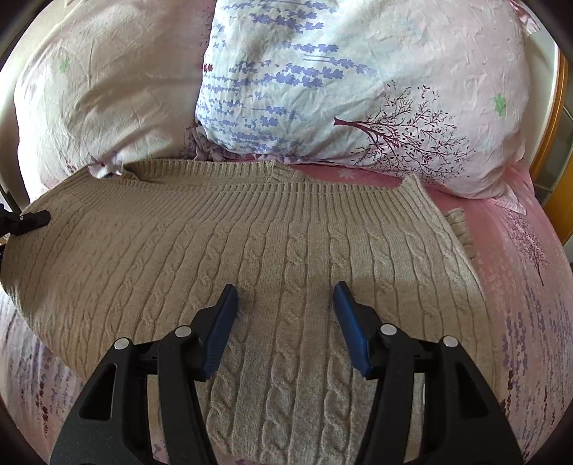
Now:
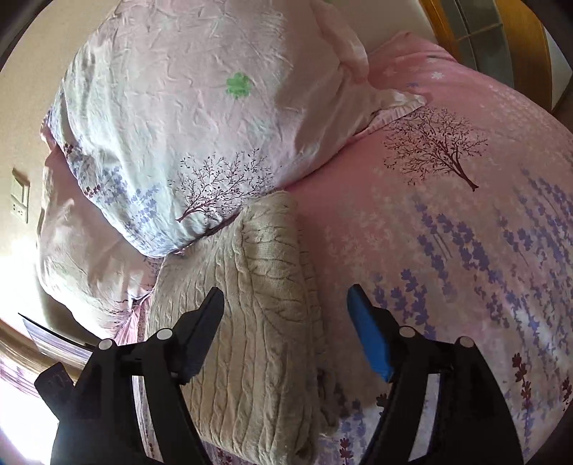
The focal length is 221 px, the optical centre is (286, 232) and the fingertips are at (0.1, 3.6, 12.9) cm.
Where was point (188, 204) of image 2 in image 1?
[372, 119]
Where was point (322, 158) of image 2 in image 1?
[474, 195]
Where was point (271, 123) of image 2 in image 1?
[493, 147]
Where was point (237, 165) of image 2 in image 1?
[455, 144]
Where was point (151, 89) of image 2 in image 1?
[453, 21]
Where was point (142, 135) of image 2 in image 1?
[411, 29]
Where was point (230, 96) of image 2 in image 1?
[494, 103]
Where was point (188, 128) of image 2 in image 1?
[458, 78]
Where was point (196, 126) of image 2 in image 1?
[464, 86]
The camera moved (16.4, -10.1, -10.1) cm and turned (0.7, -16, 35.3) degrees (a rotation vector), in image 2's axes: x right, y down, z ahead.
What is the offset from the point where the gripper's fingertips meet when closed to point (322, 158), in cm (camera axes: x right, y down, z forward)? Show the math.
Match in image 1: (474, 195)
Lens distortion: too large to triangulate
Estimated depth ≈ 23.0 cm
Right of the camera ≈ 4.0 cm
Down from the camera ≈ -8.0 cm
Offset = (right, down, depth) - fingertips = (4.0, -8.0, 23.0) - (0.1, 3.6, 12.9) = (3.9, -11.6, 10.1) cm
Would the fingertips close on that exact spot? no
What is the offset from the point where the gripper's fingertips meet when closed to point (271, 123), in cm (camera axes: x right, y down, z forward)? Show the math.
Match in image 1: (493, 147)
Lens distortion: too large to triangulate
Estimated depth ≈ 18.5 cm
Right of the camera ≈ -1.3 cm
Down from the camera ≈ -10.0 cm
Offset = (right, down, depth) - fingertips = (-1.3, -10.0, 18.5) - (0.1, 3.6, 12.9) = (-1.4, -13.6, 5.6) cm
Would the fingertips close on that exact spot? no
